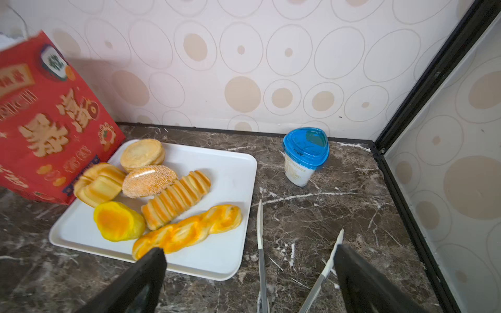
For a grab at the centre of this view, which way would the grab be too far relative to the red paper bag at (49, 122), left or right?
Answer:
right
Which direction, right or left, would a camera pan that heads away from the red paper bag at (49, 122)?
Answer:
right
